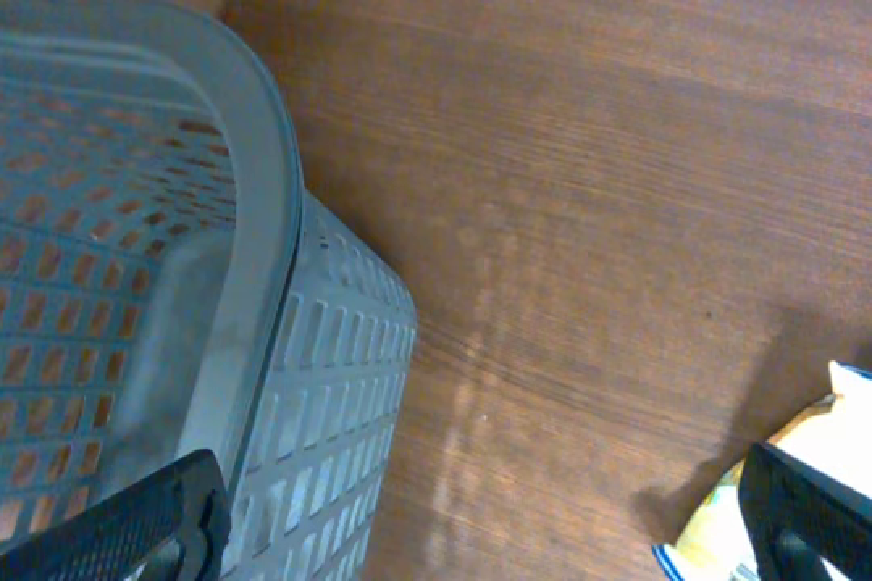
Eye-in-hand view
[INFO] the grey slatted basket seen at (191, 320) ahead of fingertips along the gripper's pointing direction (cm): 30.1
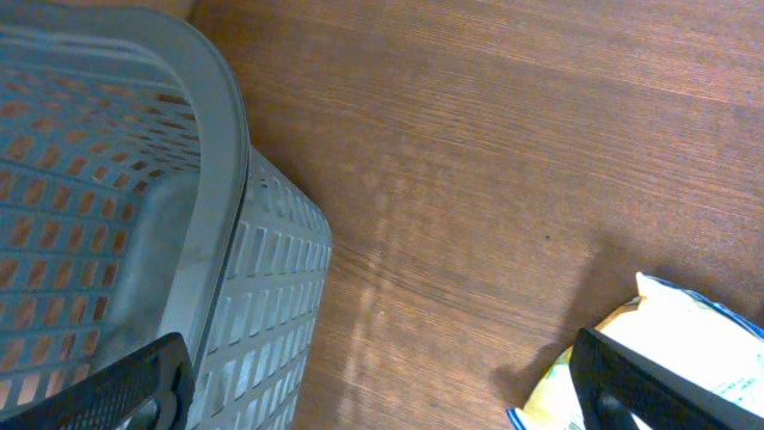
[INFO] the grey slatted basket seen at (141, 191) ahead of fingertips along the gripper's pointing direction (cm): 32.0
